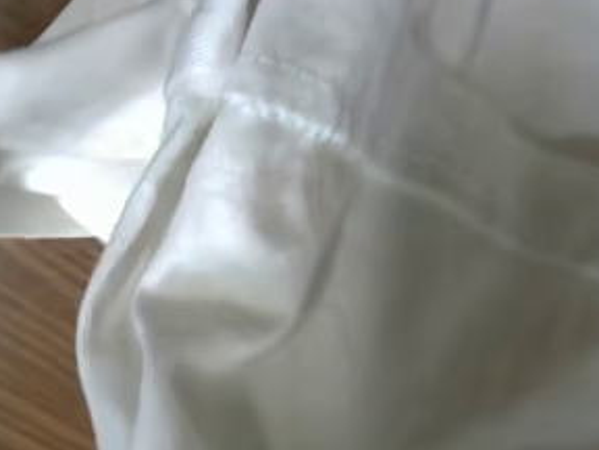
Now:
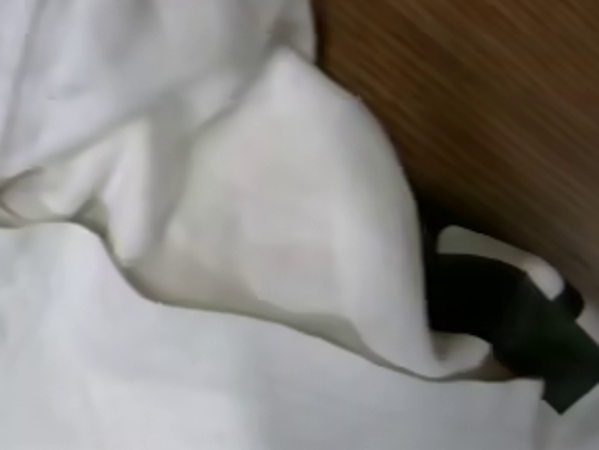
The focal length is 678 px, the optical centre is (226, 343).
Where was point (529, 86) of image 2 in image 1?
out of view
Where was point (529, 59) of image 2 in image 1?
out of view
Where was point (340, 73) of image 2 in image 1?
out of view
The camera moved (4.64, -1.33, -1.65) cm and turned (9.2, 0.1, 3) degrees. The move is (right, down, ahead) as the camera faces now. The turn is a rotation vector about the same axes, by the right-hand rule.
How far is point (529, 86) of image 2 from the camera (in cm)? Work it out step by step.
Same point in image 1: out of view, so can't triangulate
Depth ≈ 17.2 cm
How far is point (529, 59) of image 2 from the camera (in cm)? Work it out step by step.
Same point in image 1: out of view, so can't triangulate
Depth ≈ 16.9 cm
